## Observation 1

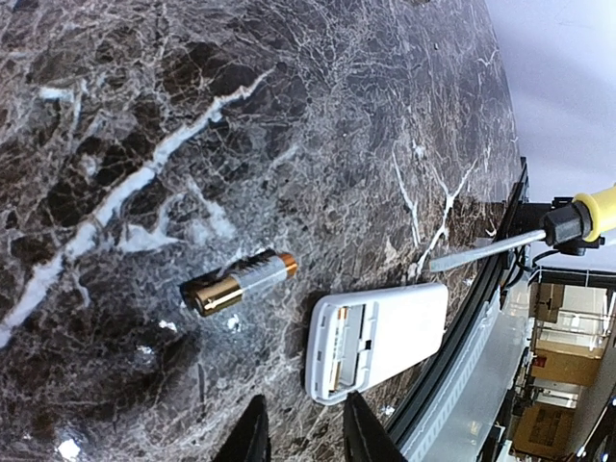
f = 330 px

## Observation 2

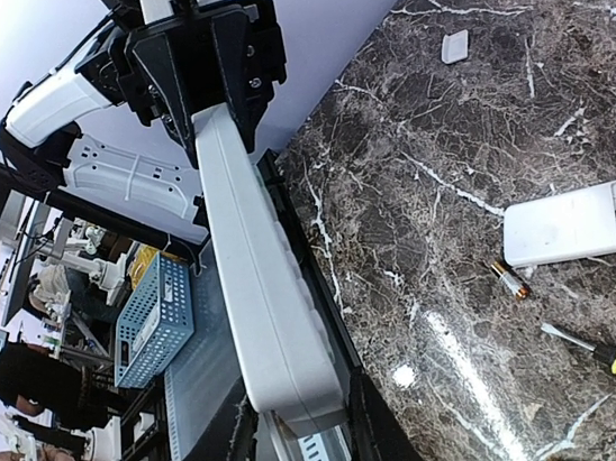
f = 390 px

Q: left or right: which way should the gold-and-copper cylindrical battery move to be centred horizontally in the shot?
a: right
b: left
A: b
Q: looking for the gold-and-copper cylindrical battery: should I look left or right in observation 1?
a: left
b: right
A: a
